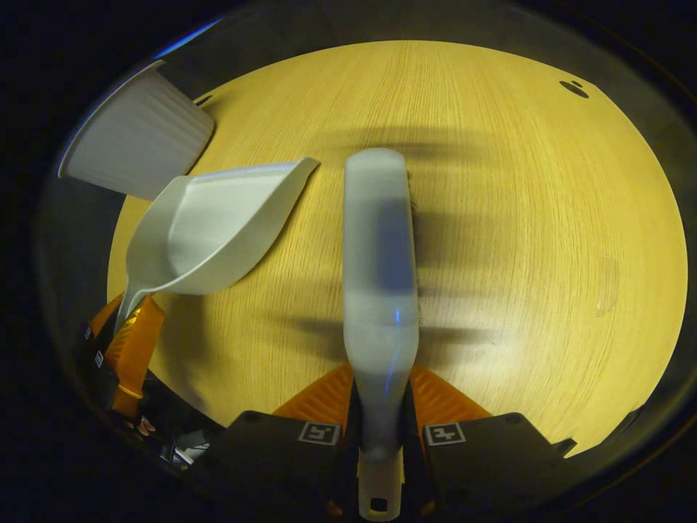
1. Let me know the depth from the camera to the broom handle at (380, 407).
around 94 millimetres
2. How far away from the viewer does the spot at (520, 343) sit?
around 113 millimetres
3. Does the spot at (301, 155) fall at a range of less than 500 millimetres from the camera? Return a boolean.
true
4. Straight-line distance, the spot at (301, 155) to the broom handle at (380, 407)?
around 224 millimetres
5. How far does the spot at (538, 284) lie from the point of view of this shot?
around 116 millimetres
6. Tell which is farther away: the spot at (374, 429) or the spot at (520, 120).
the spot at (520, 120)
